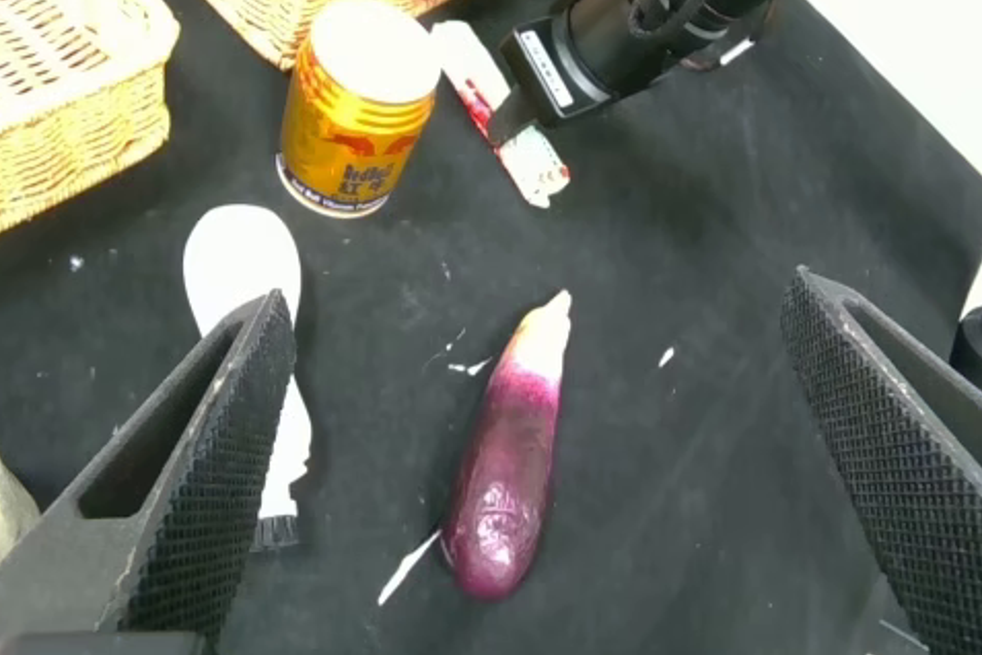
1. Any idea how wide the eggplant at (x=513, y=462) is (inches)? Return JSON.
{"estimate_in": 1.4}
